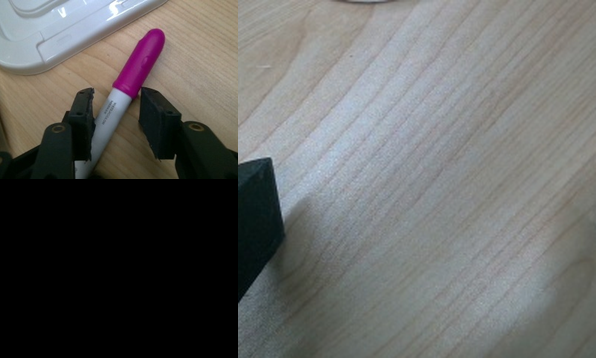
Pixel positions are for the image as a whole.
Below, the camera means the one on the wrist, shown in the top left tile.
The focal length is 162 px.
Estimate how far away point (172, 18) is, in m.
0.12
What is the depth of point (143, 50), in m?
0.09
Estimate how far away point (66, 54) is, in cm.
11.8
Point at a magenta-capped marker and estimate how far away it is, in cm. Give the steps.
Position in the image: (139, 63)
Edge pixels: (123, 92), (159, 29)
Apparent span = √((159 − 123)² + (92 − 29)²) = 73 px
Physical span ≈ 3.9 cm
Depth = focal length × physical span ÷ apparent span = 162 × 3.9 ÷ 73 = 8.7 cm
